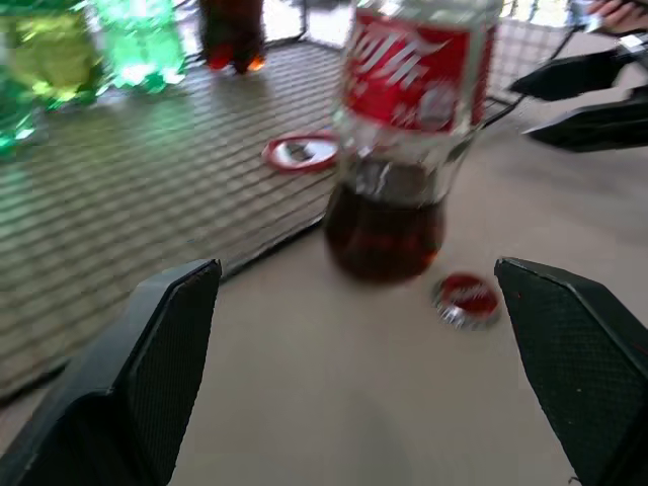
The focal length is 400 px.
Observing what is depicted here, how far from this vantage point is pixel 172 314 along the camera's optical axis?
0.072m

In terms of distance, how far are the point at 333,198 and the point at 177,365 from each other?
12.2 centimetres

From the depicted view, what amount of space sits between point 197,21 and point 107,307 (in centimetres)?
29.7

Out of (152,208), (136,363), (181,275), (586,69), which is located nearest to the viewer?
(136,363)

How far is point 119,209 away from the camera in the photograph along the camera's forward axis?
0.207 metres

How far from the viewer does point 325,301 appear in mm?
171

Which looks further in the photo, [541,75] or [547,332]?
[541,75]

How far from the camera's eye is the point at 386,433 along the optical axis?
0.131 metres

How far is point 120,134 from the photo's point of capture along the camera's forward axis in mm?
264

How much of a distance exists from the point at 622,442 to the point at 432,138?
0.106 m

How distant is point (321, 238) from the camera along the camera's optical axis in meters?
0.201

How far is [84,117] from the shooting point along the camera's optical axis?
27.7 cm

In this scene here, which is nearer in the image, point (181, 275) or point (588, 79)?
point (181, 275)

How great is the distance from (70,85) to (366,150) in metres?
0.249

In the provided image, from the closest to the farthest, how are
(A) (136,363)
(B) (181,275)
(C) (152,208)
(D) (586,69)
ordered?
(A) (136,363) → (B) (181,275) → (C) (152,208) → (D) (586,69)

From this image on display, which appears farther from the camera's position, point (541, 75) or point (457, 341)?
point (541, 75)

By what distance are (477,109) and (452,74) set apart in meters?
0.021

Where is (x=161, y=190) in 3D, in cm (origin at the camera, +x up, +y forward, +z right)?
(2.8, 22.0, -9.0)

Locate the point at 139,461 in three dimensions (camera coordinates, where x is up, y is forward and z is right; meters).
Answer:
(-0.034, 0.060, -0.029)

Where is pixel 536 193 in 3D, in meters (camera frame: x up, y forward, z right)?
(0.028, 0.242, 0.128)

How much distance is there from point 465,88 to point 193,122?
8.18 inches

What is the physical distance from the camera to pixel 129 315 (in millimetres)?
67

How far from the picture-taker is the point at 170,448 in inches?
2.67
